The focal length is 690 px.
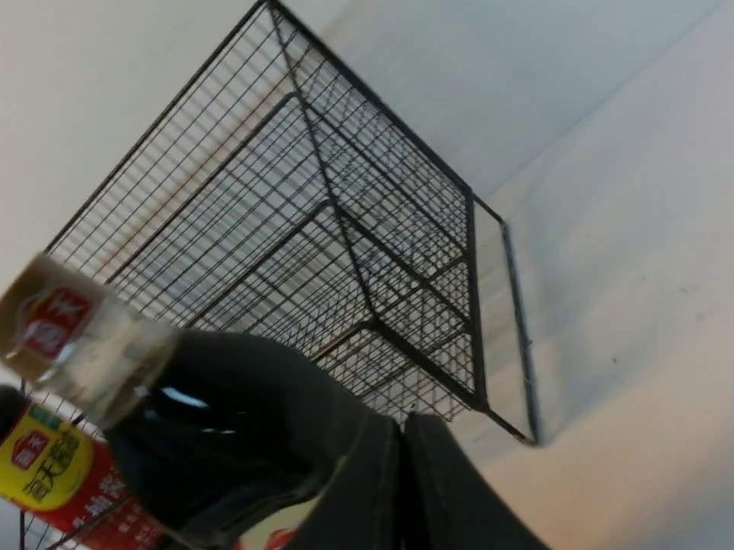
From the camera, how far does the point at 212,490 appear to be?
0.21 m

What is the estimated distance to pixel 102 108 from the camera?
0.59 metres

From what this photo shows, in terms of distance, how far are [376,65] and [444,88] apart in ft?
0.19

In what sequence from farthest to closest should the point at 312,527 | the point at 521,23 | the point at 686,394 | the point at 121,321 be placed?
the point at 521,23
the point at 686,394
the point at 121,321
the point at 312,527

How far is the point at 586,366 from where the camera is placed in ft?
1.26

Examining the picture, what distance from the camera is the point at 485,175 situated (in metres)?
0.60

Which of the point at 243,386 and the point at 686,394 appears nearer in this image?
the point at 243,386

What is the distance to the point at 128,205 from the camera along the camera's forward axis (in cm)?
64.6

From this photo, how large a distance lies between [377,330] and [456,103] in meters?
0.29

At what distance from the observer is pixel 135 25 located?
0.55 meters

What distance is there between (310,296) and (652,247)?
1.186 ft

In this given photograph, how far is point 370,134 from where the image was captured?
576mm

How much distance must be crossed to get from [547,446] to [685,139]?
0.700ft

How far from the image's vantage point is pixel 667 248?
388mm

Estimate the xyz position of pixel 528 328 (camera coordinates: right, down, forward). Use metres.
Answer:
(0.105, 0.035, 0.450)

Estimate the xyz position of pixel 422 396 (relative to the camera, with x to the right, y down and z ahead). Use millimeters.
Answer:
(40, 89, 503)

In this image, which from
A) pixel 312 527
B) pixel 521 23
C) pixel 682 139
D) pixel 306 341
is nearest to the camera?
pixel 312 527

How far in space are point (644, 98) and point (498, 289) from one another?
0.17m

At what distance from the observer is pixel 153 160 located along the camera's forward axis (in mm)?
617

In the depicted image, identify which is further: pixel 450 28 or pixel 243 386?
pixel 450 28

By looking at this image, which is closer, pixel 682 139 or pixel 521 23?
pixel 682 139

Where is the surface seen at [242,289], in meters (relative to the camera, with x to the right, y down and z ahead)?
(-0.122, 0.014, 0.682)

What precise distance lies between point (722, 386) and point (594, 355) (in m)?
0.08
